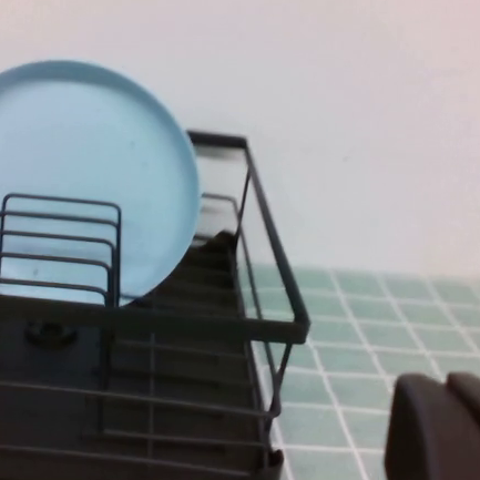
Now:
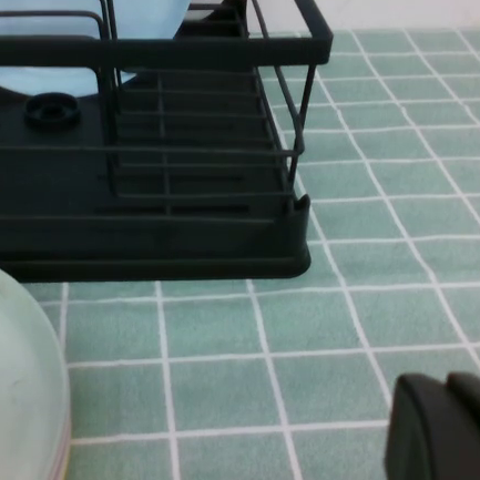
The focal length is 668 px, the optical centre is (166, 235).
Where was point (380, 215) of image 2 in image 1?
[349, 469]
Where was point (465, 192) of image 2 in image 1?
hidden
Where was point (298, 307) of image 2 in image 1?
out of view
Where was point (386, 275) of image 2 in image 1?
out of view
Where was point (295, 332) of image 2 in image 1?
out of view
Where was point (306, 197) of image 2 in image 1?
[280, 453]
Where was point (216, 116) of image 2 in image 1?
[202, 348]
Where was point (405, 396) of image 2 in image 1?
on the gripper
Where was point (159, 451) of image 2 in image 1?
out of view
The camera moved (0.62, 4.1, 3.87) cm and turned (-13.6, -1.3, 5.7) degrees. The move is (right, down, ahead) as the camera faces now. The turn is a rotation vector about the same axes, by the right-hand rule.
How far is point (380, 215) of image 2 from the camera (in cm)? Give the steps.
Same point in image 1: (349, 469)
Lens distortion: small
Without the rotation = (349, 469) rotated by (13.6, 1.3, -5.7) degrees = (370, 284)
Parallax in y = 284 - 215 = 69 px
Pixels from centre = 284 - 235 = 49 px
Depth = (focal length × move down - pixels from centre × move ahead) / parallax = (668 × 4.1 - 49 × 3.87) / 69 = (2738.8 - 189.63) / 69 = 2549.17 / 69 = 36.9 cm
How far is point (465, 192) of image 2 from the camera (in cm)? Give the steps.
Same point in image 1: hidden, so can't triangulate
Depth by eye ≈ 39.3 cm
